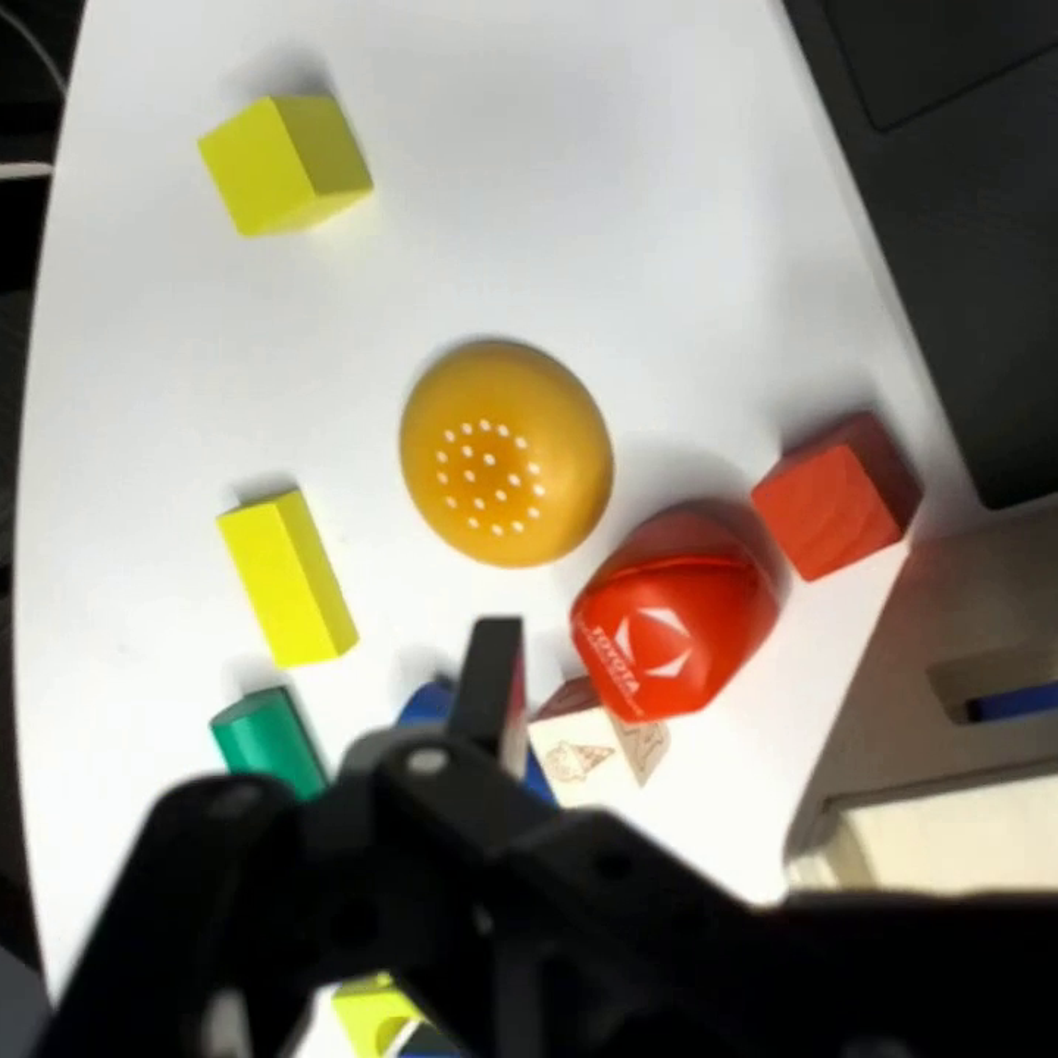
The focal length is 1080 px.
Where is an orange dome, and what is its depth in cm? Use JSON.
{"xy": [507, 454], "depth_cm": 30.2}
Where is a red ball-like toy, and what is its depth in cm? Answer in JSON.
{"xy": [675, 619], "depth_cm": 26.9}
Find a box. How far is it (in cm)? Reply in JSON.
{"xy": [1014, 588], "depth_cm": 22.3}
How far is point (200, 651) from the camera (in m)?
0.409
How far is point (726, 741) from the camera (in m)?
0.325
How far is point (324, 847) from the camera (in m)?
0.111
